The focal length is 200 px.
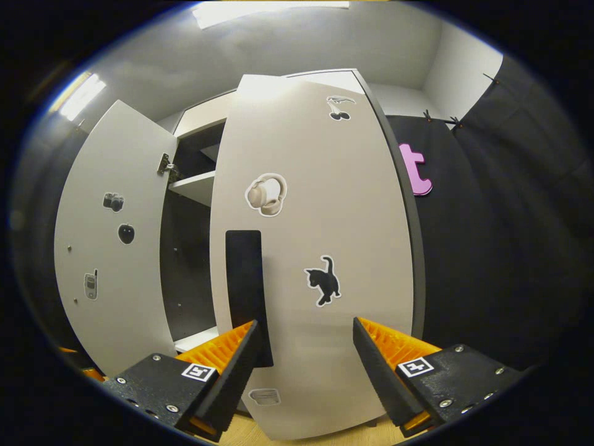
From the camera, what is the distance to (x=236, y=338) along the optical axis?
0.120 meters

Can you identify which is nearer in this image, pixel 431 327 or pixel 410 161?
pixel 431 327

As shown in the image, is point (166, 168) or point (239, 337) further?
point (166, 168)

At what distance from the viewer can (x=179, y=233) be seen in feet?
1.575

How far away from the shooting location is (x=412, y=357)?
0.239ft

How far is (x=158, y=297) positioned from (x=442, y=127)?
1496mm

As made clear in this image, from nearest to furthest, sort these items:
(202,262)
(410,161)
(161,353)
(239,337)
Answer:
1. (239,337)
2. (161,353)
3. (202,262)
4. (410,161)

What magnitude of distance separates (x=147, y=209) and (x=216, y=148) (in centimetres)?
33.2

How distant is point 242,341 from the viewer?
113 mm

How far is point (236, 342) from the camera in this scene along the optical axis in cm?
11.4

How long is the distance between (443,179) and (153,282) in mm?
1152

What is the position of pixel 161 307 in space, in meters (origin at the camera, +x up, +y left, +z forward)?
(-0.230, 0.334, 0.358)

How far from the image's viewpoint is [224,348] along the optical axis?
0.329 ft

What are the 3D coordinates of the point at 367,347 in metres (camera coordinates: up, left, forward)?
(-0.094, -0.047, 0.102)

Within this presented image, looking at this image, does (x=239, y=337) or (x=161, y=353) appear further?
(x=161, y=353)

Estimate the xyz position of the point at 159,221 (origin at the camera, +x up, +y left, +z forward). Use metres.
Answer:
(0.007, 0.343, 0.410)

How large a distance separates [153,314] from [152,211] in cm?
28.3

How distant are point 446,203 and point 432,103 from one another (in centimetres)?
146.8

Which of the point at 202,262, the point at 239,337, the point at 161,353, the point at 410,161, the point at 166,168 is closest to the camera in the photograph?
the point at 239,337

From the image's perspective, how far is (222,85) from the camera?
1293mm

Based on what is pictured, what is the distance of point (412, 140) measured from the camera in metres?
0.811

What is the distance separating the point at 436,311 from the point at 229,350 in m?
0.850

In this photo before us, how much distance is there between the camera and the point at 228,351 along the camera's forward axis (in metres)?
0.098
